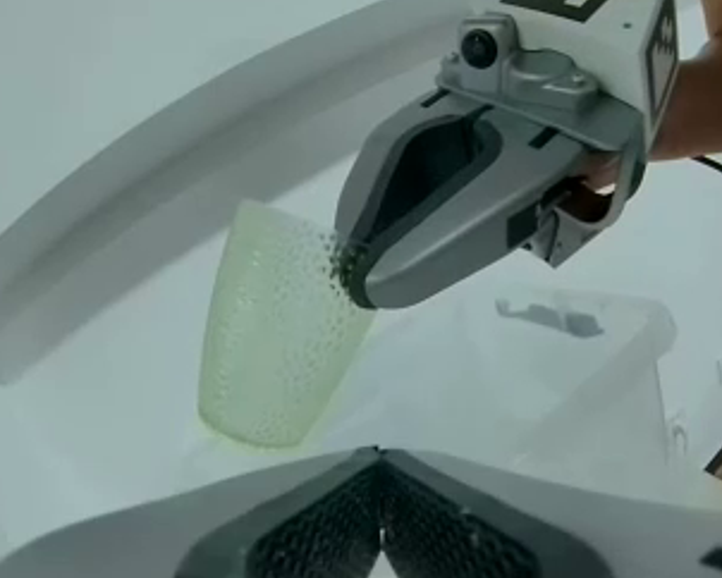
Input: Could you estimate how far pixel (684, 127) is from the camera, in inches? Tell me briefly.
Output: 7.1 inches.
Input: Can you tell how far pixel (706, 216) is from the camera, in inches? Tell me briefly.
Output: Around 25.5 inches.
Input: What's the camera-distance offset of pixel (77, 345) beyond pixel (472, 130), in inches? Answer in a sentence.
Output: Pixel (77, 345) sits 15.2 inches further back.
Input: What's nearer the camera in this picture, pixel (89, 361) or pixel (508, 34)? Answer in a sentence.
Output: Pixel (508, 34) is nearer the lens.
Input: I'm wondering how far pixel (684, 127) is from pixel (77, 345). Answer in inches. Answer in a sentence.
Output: I get 32.1 inches.
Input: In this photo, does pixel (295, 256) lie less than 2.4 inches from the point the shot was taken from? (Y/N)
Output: N.
